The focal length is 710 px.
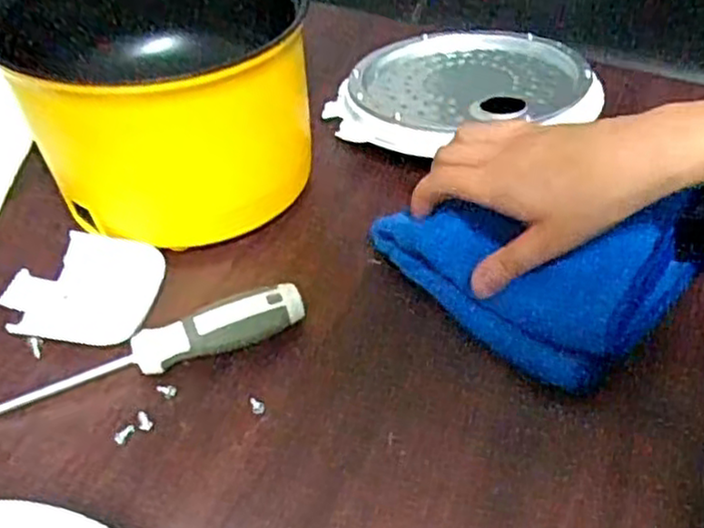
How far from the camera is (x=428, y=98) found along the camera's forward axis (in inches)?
21.60

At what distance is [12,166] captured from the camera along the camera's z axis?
50.2 cm

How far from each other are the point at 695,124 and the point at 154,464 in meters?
0.32

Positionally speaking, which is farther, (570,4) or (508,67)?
(570,4)

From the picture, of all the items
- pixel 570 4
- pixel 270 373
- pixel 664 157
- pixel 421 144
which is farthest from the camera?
pixel 570 4

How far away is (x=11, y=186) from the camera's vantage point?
1.658 ft

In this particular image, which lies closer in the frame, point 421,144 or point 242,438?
point 242,438

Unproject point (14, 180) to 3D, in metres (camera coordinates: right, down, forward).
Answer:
(-0.212, -0.053, 0.506)

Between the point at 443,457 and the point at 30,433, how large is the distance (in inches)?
8.05

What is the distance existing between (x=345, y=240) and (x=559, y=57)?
0.777 feet

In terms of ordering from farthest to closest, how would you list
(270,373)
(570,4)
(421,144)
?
(570,4) → (421,144) → (270,373)

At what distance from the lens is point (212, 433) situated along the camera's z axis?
1.229 feet

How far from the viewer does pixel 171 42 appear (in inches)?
20.35

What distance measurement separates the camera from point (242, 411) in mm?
382

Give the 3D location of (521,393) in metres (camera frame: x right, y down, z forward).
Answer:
(0.093, 0.071, 0.377)

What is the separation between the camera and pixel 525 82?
1.822 feet

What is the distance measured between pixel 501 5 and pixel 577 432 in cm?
178.9

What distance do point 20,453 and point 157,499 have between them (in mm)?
75

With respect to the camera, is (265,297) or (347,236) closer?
(265,297)

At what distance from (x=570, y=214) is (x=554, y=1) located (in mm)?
1654

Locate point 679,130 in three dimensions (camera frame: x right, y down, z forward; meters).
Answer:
(0.172, -0.071, 0.358)

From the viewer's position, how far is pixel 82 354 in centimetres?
40.8

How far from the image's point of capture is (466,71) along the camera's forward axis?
0.59 meters
